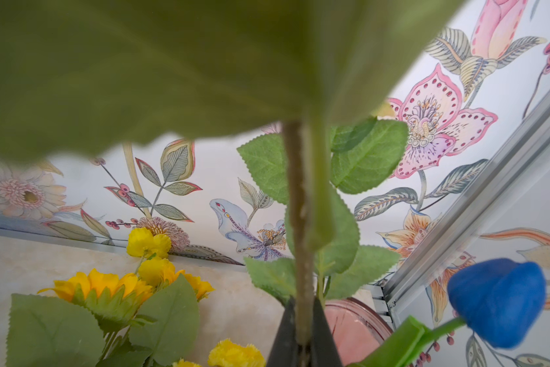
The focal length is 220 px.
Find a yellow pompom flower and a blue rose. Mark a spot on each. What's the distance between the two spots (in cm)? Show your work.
Yellow pompom flower: pixel (146, 244), depth ≈ 36.5 cm
Blue rose: pixel (497, 292), depth ≈ 10.7 cm
Gap in the image plane ≈ 35.5 cm
Depth gap = 36.5 − 10.7 = 25.8 cm
Distance = √(gap in the image plane² + depth gap²) = √(35.5² + 25.8²) = 43.9 cm
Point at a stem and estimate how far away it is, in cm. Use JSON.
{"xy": [422, 175], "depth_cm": 32.9}
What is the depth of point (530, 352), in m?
0.262
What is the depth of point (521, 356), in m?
0.269
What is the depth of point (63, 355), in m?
0.195
